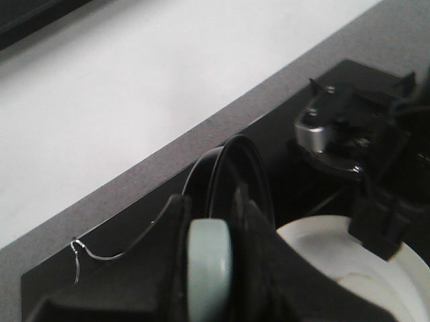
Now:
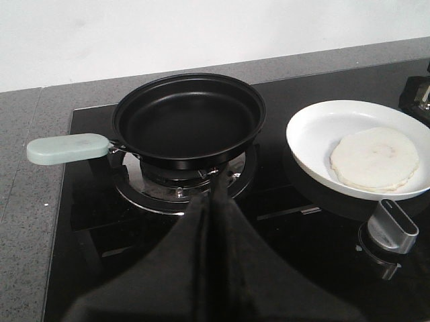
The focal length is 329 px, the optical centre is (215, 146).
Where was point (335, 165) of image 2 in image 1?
hidden
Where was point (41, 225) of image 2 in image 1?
out of view
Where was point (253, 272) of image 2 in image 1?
on the gripper
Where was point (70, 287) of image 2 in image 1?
out of view
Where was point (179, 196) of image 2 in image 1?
out of view
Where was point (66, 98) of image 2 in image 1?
[10, 264]
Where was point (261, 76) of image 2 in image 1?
[178, 162]
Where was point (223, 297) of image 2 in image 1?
on the gripper
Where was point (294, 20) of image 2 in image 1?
[187, 97]
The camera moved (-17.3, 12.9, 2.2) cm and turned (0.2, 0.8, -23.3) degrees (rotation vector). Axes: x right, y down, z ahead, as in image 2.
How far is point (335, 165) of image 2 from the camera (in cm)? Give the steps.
Match in image 1: hidden, so can't triangulate
Estimated depth ≈ 38.4 cm
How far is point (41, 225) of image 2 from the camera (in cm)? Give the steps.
Match in image 1: out of view, so can't triangulate
Estimated depth ≈ 35.0 cm
